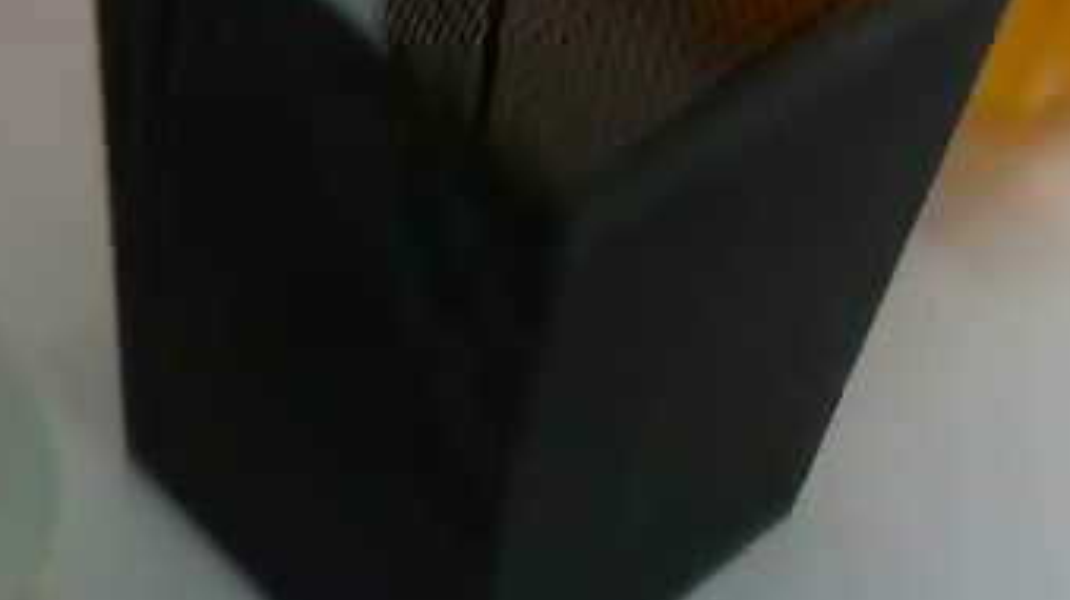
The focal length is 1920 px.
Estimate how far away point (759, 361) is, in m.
0.228
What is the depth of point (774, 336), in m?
0.226
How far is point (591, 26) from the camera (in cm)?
26.0
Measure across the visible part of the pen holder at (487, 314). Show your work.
True size ~ 9.7 cm
Edges: (115, 260), (897, 260)
Apparent size = 897 - 115 = 782 px
